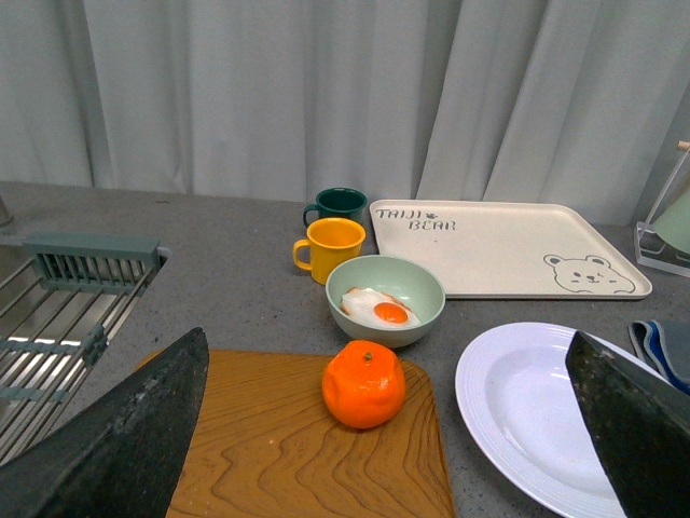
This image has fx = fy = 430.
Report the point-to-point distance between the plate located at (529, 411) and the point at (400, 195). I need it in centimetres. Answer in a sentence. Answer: A string stretched from the plate located at (529, 411) to the point at (400, 195) would measure 44.4 cm.
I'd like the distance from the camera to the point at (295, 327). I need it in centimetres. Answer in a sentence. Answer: The scene depth at the point at (295, 327) is 50.3 cm.
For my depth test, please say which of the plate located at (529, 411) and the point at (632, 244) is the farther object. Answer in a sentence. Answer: Seen from the camera, of the plate located at (529, 411) and the point at (632, 244) the further one is the point at (632, 244).
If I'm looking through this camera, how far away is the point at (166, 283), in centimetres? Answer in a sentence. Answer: The point at (166, 283) appears at a camera distance of 56.5 cm.
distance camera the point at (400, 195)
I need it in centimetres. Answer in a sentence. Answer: Relative to the camera, the point at (400, 195) sits at a depth of 76.3 cm.
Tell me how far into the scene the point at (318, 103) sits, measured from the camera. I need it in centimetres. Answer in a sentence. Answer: The scene depth at the point at (318, 103) is 69.5 cm.
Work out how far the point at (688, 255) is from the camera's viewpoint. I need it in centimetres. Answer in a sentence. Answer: The depth of the point at (688, 255) is 66.8 cm.
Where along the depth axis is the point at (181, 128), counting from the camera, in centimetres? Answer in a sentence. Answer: The distance from the camera to the point at (181, 128) comes out to 73.6 cm.
